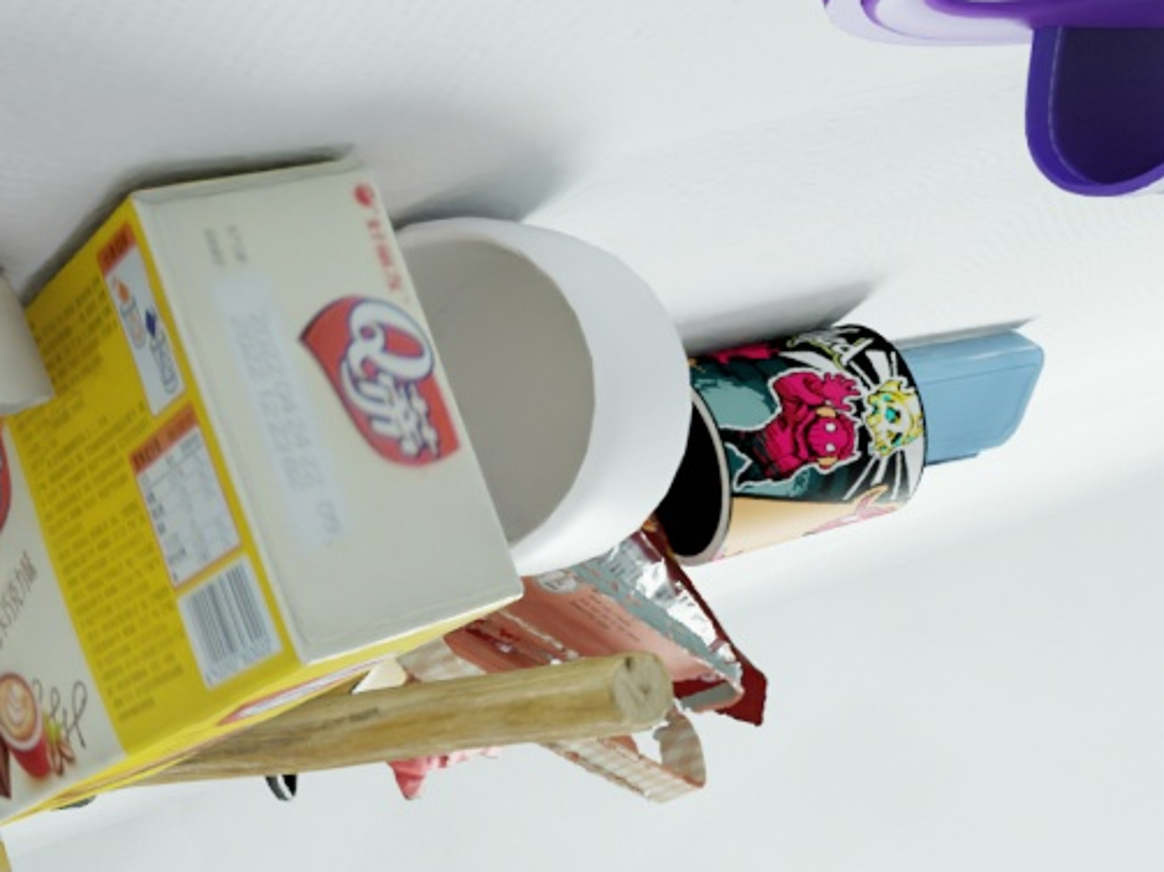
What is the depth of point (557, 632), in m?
0.751
